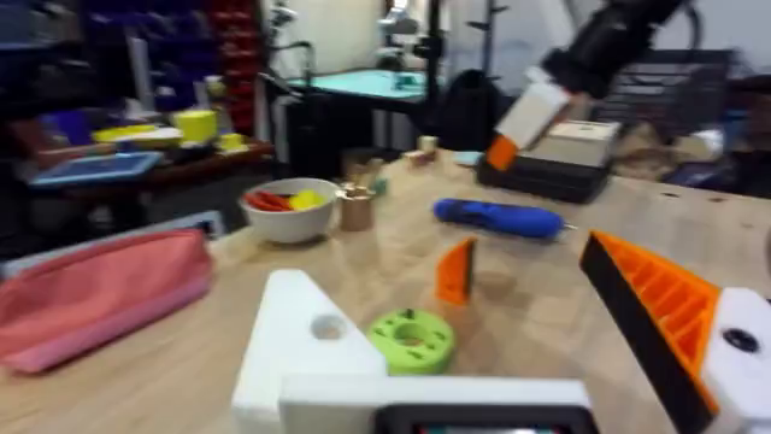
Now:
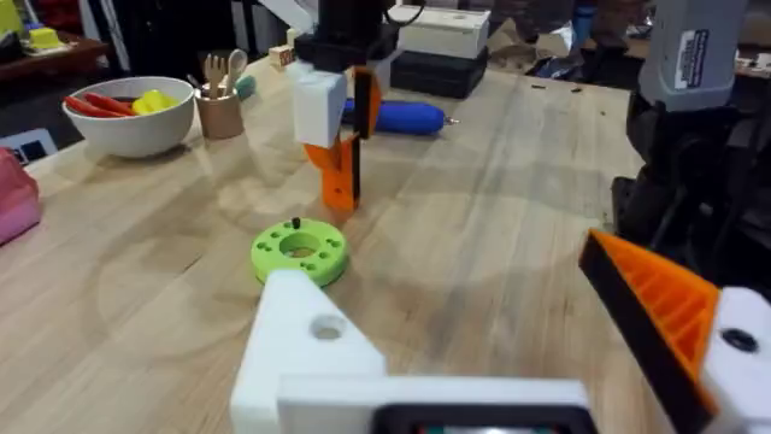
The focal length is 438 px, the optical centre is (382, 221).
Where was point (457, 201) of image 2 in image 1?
[568, 306]
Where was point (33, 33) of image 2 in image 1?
[223, 137]
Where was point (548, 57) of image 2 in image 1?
[688, 160]
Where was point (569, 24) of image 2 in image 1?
[716, 127]
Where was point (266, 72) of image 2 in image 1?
[398, 173]
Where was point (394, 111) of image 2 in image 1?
[510, 214]
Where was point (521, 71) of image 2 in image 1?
[653, 176]
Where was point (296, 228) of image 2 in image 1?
[409, 318]
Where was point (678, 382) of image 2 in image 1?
on the gripper
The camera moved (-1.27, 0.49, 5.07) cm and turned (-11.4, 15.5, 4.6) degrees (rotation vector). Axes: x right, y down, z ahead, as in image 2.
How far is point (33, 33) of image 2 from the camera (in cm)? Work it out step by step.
In image 1: (223, 137)
Lens distortion: small
Corrected for the turn = (223, 137) rotated by (11.4, -15.5, -4.6) degrees = (41, 41)
Disparity in x = 41 - 33 = 8 px, too small to triangulate
Depth ≈ 129.7 cm
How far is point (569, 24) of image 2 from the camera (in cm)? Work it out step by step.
In image 1: (716, 127)
Lens distortion: small
Corrected for the turn = (716, 127) rotated by (11.4, -15.5, -4.6) degrees = (561, 31)
Disparity in x = 561 - 569 = -8 px, too small to triangulate
Depth ≈ 157.7 cm
